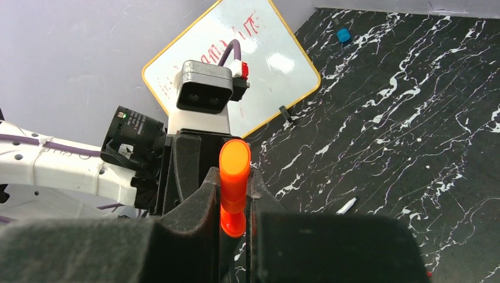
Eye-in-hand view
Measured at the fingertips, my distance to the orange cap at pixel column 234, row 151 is 2.5 cm.
